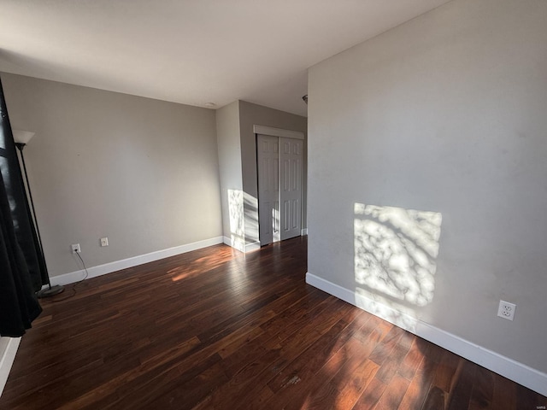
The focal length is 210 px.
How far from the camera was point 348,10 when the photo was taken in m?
1.42

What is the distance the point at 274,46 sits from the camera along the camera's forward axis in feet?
5.97

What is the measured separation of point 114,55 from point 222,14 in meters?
1.16

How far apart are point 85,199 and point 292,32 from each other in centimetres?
297

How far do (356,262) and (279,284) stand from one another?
3.14 ft

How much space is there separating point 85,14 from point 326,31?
65.5 inches

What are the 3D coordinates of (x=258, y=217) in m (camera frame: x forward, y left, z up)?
(3.66, 0.26, -0.21)

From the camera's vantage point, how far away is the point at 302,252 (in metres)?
3.48

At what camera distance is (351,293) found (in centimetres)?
210

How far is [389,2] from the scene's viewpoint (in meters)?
1.35

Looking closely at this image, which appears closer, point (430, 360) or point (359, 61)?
point (430, 360)

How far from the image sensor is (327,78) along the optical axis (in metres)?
2.04

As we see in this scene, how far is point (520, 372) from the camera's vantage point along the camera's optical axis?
131cm

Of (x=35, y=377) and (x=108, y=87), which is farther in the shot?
(x=108, y=87)

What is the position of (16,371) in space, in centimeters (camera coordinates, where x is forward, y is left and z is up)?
(146, 176, -114)

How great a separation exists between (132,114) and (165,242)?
6.16 ft

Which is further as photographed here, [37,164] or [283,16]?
[37,164]

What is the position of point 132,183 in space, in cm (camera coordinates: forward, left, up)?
(298, 197, 31)

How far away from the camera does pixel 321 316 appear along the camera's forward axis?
195cm

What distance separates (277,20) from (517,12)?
54.2 inches

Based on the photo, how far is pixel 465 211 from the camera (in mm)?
1419
